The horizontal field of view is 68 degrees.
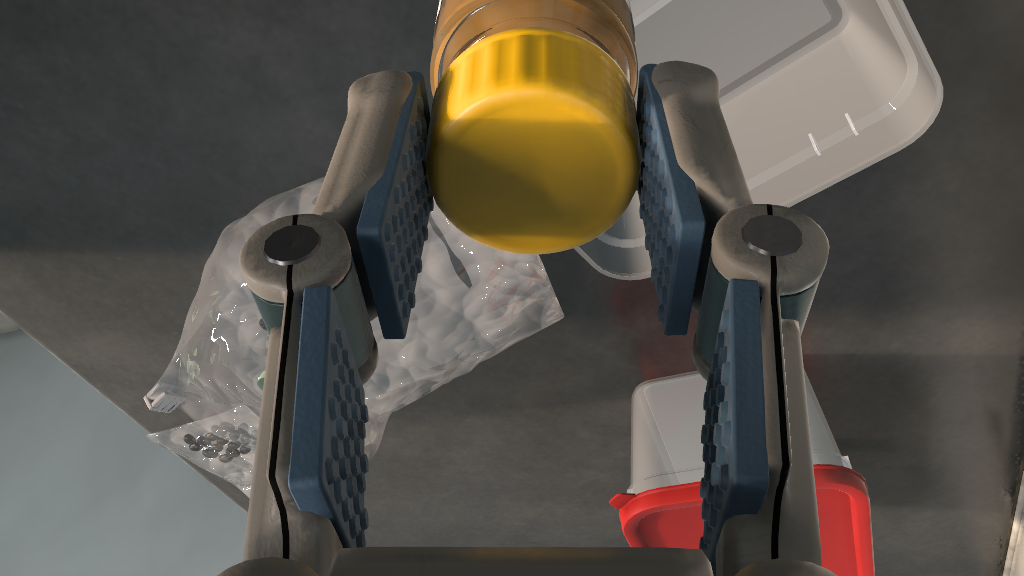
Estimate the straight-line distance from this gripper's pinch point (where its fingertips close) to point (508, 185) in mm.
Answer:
5

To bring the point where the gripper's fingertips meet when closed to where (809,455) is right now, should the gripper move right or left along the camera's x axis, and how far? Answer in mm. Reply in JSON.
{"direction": "right", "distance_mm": 30}

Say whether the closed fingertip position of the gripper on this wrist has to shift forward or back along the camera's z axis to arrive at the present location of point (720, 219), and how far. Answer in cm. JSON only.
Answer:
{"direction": "back", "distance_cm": 3.1}

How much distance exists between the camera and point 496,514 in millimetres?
621

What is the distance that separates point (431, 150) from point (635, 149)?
0.04 metres

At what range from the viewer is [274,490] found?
0.266ft

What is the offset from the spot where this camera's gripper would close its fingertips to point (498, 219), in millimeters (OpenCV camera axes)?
(-6, 8, 6)

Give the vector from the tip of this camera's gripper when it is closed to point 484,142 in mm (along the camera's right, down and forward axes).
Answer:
(-8, -4, -6)

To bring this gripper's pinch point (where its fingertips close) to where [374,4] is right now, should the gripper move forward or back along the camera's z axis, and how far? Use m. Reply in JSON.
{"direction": "forward", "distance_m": 0.180}

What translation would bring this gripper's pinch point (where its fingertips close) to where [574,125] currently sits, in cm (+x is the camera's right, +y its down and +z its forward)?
(0.7, -0.6, -0.9)

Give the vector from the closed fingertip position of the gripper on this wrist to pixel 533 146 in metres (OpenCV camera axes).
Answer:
(0.000, -0.003, -0.006)

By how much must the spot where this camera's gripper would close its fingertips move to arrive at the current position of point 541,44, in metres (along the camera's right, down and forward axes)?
(0.001, -0.020, -0.006)

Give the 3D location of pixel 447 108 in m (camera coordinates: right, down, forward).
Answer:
(-0.011, -0.030, 0.128)

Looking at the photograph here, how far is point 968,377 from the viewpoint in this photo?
0.48 m

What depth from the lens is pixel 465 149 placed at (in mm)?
130

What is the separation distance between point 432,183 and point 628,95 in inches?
1.52

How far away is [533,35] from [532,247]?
0.126ft

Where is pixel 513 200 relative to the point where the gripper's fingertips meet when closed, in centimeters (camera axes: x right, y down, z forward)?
(-0.3, 0.5, 0.3)

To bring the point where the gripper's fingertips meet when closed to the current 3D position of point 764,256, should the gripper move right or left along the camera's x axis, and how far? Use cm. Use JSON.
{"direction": "right", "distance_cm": 2.9}

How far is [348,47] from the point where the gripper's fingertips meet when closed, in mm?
224
